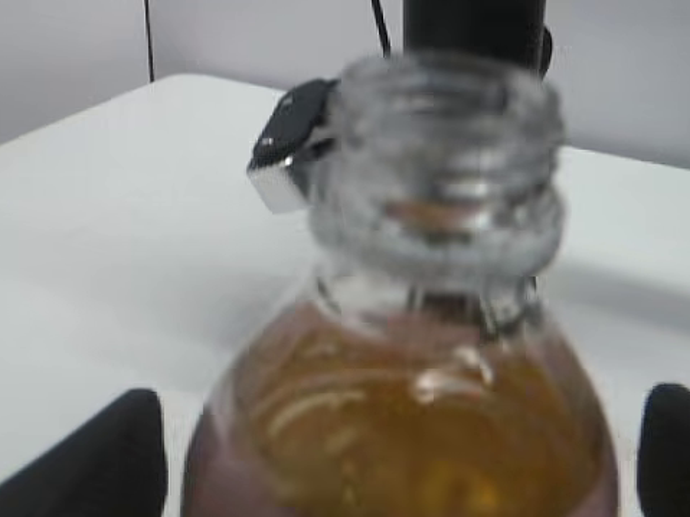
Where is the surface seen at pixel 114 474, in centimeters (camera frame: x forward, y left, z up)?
(10.2, 3.2, -3.0)

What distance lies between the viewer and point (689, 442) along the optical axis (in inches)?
3.93

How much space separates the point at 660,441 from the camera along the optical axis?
0.109 m

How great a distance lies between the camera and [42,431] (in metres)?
0.327

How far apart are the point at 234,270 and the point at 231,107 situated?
297 millimetres

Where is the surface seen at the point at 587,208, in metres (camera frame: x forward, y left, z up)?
(0.539, -0.188, 0.039)

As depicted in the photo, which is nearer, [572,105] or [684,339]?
[684,339]

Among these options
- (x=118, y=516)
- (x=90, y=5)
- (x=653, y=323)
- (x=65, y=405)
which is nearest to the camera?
(x=118, y=516)

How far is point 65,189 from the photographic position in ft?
1.726

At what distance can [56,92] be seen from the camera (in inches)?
28.88

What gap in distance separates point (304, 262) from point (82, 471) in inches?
14.23

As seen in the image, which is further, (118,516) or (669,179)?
(669,179)

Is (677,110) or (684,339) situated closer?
(684,339)

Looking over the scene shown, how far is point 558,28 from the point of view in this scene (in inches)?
24.46

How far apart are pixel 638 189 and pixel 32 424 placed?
1.542 feet

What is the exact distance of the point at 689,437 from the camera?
0.327 ft

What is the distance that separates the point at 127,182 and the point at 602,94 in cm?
41.8

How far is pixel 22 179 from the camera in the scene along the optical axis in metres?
0.536

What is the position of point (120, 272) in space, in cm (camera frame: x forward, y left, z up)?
(43.7, 13.4, -0.8)

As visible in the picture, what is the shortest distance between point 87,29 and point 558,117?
47.8 cm

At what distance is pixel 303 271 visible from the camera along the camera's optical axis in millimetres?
447

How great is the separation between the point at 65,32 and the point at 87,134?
16.4 cm

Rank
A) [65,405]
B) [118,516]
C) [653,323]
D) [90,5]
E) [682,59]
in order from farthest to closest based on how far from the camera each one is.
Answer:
[90,5], [682,59], [653,323], [65,405], [118,516]
